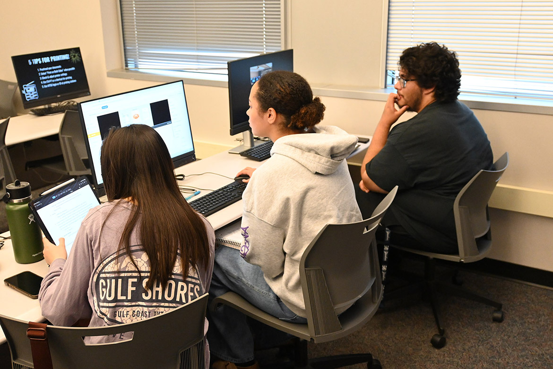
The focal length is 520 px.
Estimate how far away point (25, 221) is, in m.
1.621
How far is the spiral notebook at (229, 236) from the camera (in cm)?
199.0
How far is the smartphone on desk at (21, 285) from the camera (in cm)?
156.0
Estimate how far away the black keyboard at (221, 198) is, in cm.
215.4
